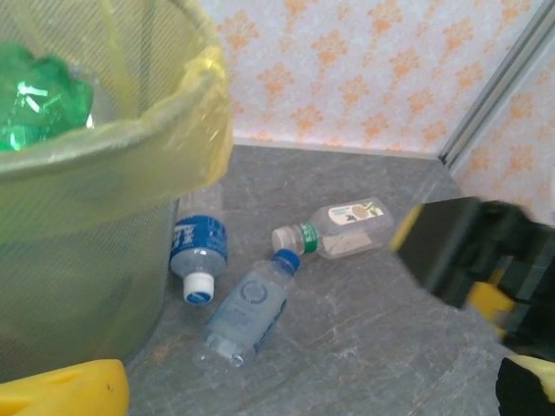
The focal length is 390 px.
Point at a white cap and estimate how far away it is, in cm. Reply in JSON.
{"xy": [198, 284], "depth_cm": 39.6}
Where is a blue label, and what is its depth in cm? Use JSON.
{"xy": [194, 232], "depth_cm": 41.3}
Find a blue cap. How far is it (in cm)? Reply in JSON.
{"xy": [283, 254], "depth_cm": 45.4}
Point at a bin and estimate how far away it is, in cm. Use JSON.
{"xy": [85, 199], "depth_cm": 16.5}
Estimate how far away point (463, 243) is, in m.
0.21
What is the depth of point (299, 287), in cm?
48.5
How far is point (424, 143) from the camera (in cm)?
81.0
